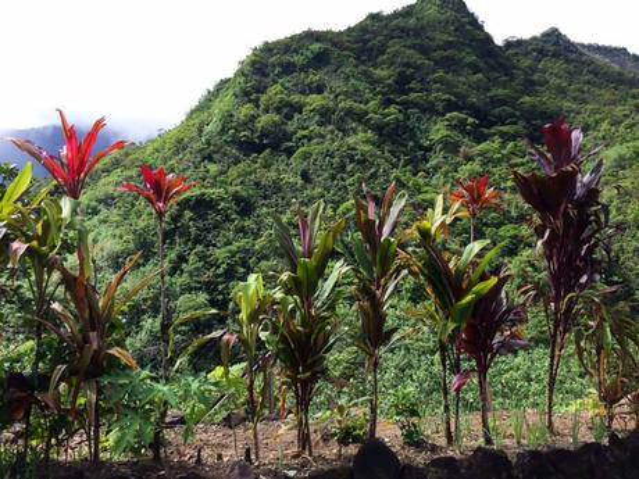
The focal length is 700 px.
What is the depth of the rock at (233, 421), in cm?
425.8
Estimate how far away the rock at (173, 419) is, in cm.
400.8
